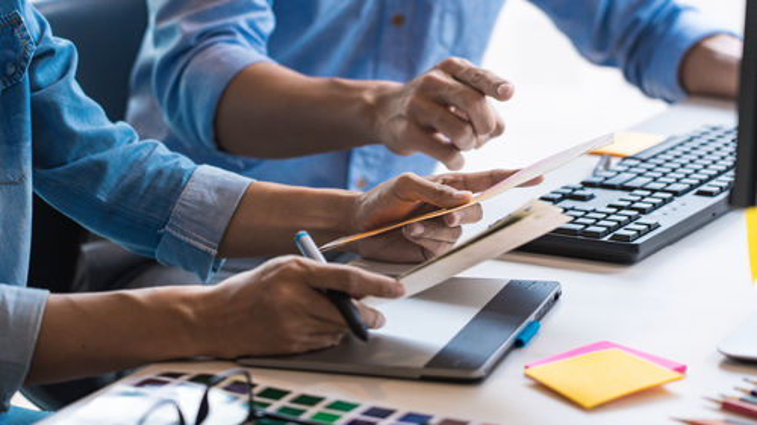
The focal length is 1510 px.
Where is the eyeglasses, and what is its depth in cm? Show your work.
Location: (206, 404)
Edges: (153, 404), (321, 424)
Apparent size = sqrt((321 - 153)**2 + (424 - 404)**2) = 169 px
Real size ~ 10.7 cm
Depth = focal length * real size / apparent size = 1510 * 10.7 / 169 = 95.6 cm
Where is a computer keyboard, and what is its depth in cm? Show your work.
Location: (645, 198)
Edges: (523, 250), (735, 155)
Apparent size = sqrt((735 - 523)**2 + (250 - 155)**2) = 232 px
Real size ~ 20.6 cm
Depth = focal length * real size / apparent size = 1510 * 20.6 / 232 = 134.1 cm
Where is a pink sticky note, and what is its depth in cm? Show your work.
Location: (606, 347)
Edges: (526, 365), (685, 365)
Apparent size = 685 - 526 = 159 px
Real size ~ 10.7 cm
Depth = focal length * real size / apparent size = 1510 * 10.7 / 159 = 101.6 cm
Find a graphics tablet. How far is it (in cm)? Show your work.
Location: (438, 331)
Edges: (238, 362), (559, 295)
Apparent size = sqrt((559 - 238)**2 + (362 - 295)**2) = 328 px
Real size ~ 23.1 cm
Depth = focal length * real size / apparent size = 1510 * 23.1 / 328 = 106.3 cm
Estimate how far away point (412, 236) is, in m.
1.208
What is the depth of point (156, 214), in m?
1.314
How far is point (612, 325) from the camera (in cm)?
109.9
